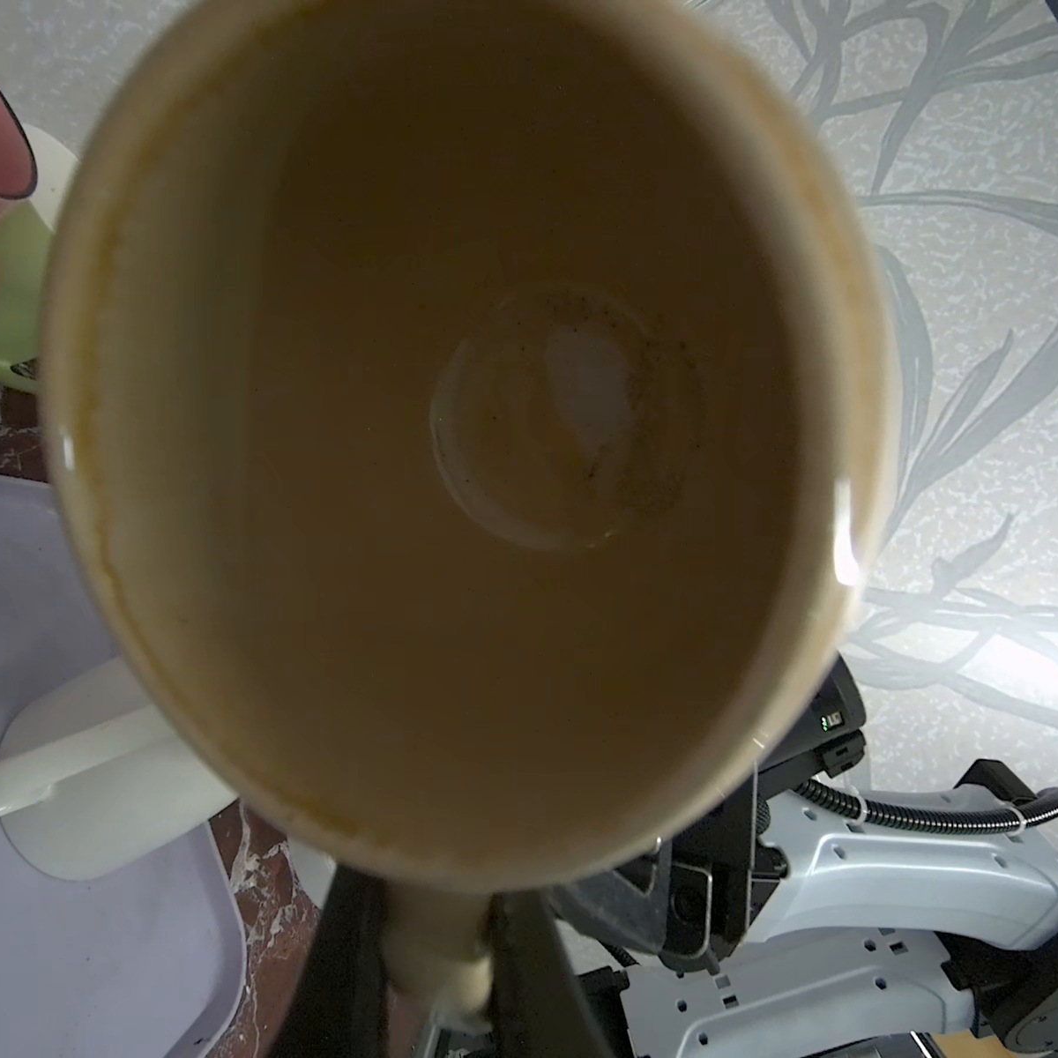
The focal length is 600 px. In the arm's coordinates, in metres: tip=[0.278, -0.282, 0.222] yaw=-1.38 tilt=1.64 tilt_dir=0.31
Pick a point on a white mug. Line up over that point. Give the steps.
White mug: pixel (92, 787)
Going straight down, the gripper lands: left of the image
Gap right in the image ≈ 0.005 m
Gap up in the image ≈ 0.118 m
Image right, in the arm's axes = (cos(yaw), sin(yaw)) = (cos(-1.38), sin(-1.38)) = (0.190, -0.982)
Image up, in the arm's axes = (-sin(yaw), cos(yaw)) = (0.982, 0.190)
Move = gap right · image right + gap up · image up = 0.005 · (0.190, -0.982) + 0.118 · (0.982, 0.190) = (0.117, 0.018) m
Target = tip + move = (0.278, -0.282) + (0.117, 0.018) = (0.395, -0.264) m
Length of the move = √(0.117² + 0.018²) = 0.118 m
Lined up before the move (within 0.02 m)? 0.118 ≥ 0.02, so no
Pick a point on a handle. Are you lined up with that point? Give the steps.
Handle: pixel (435, 953)
Going straight down, the gripper lands: left of the image
Gap right in the image ≈ -0.014 m (as if seen from straight overhead; perspective puts the point's pixel right of the landing spot)
Gap up in the image ≈ -0.024 m
Image right, in the arm's axes = (cos(yaw), sin(yaw)) = (cos(-1.38), sin(-1.38)) = (0.190, -0.982)
Image up, in the arm's axes = (-sin(yaw), cos(yaw)) = (0.982, 0.190)
Move = gap right · image right + gap up · image up = -0.014 · (0.190, -0.982) + (-0.024) · (0.982, 0.190) = (-0.026, 0.009) m
Target = tip + move = (0.278, -0.282) + (-0.026, 0.009) = (0.252, -0.273) m
Length of the move = √((-0.026)² + 0.009²) = 0.028 m
Lined up (within 0.02 m)? 0.028 ≥ 0.02, so no
